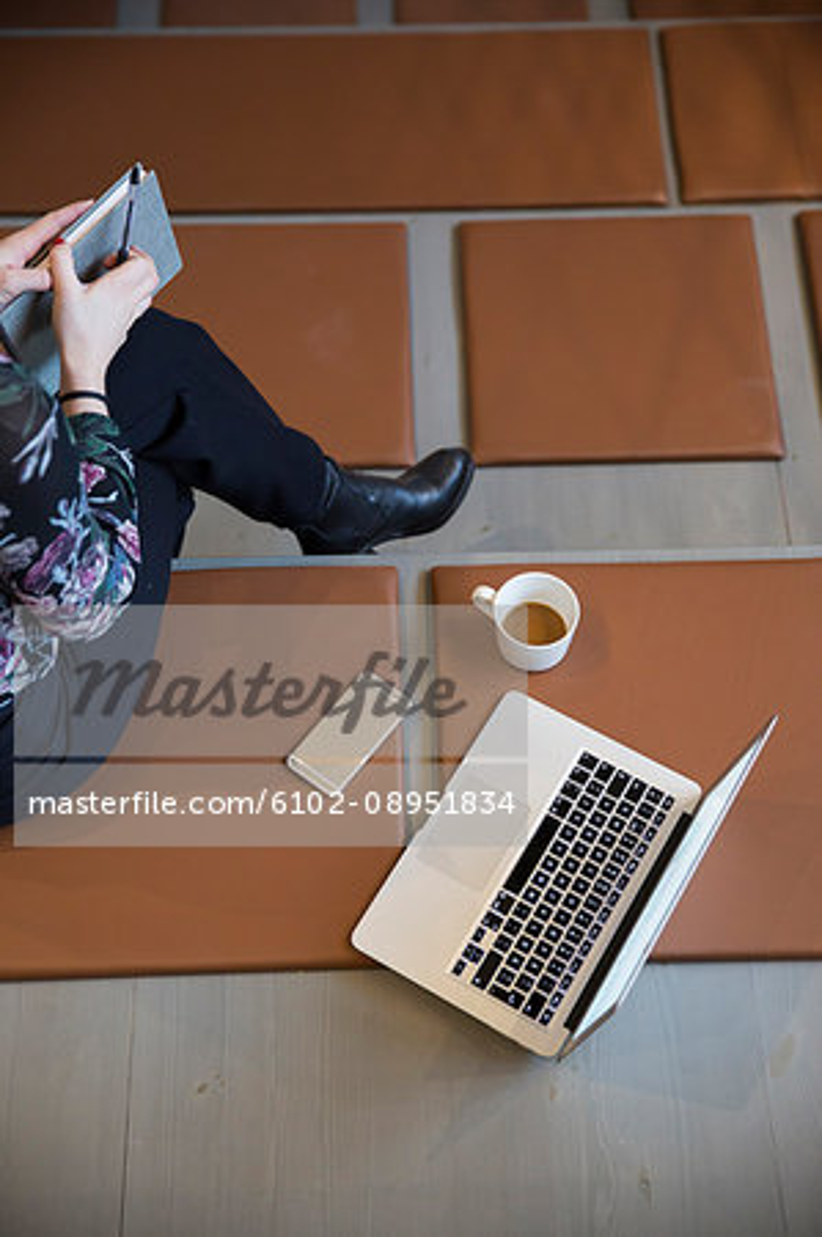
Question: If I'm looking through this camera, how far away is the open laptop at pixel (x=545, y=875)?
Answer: The camera is separated from the open laptop at pixel (x=545, y=875) by 4.8 feet.

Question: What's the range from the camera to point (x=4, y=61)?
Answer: In this image, the depth of point (x=4, y=61) is roughly 6.9 feet.

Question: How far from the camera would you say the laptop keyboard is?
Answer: The camera sees the laptop keyboard at a depth of 4.7 feet.

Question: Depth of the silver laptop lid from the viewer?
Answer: The silver laptop lid has a depth from the camera of 4.4 feet.

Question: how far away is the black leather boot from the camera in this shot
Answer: The camera's distance to the black leather boot comes out to 5.8 feet.

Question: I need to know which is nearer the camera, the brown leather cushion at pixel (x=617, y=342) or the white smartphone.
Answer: Checking the brown leather cushion at pixel (x=617, y=342) against the white smartphone, the one with less depth is the white smartphone.

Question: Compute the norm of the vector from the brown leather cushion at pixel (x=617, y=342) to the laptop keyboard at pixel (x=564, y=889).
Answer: The 3D distance between the brown leather cushion at pixel (x=617, y=342) and the laptop keyboard at pixel (x=564, y=889) comes to 2.6 feet.

